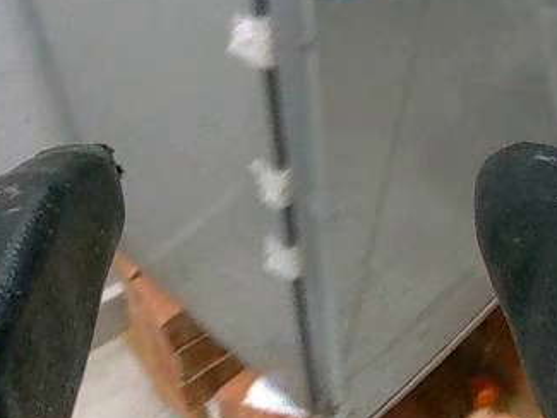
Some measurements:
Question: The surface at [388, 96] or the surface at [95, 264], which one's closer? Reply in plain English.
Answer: Comparing the surface at [95, 264] and the surface at [388, 96], the smaller distance from the camera belongs to the surface at [95, 264].

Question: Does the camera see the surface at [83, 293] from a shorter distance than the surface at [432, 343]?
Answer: yes

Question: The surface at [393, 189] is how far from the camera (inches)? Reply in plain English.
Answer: In this image, the depth of the surface at [393, 189] is roughly 22.1 inches.

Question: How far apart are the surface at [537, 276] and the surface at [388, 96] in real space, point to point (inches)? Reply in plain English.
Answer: The surface at [537, 276] and the surface at [388, 96] are 17.0 inches apart.

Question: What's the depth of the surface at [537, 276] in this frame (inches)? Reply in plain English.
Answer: The picture puts the surface at [537, 276] at a depth of 3.3 inches.

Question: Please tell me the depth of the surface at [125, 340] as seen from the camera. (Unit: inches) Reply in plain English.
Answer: Measured from the camera, the surface at [125, 340] is 43.1 inches away.

